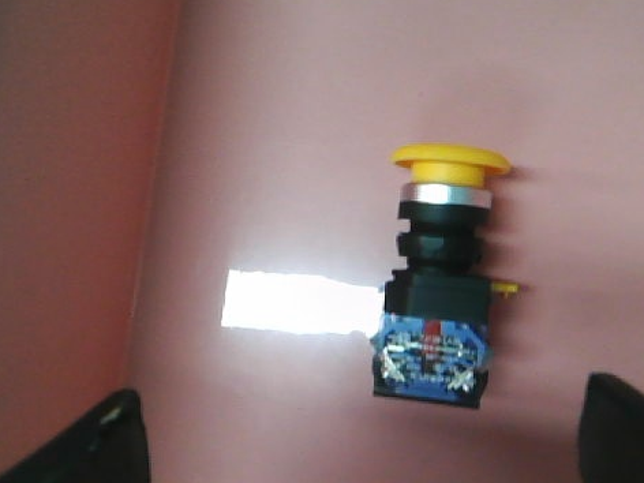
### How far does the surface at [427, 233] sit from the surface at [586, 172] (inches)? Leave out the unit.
2.5

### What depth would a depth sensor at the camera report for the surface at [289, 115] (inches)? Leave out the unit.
9.1

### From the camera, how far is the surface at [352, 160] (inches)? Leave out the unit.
8.9

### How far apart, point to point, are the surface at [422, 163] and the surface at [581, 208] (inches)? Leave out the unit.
2.4

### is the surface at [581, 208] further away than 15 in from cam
No

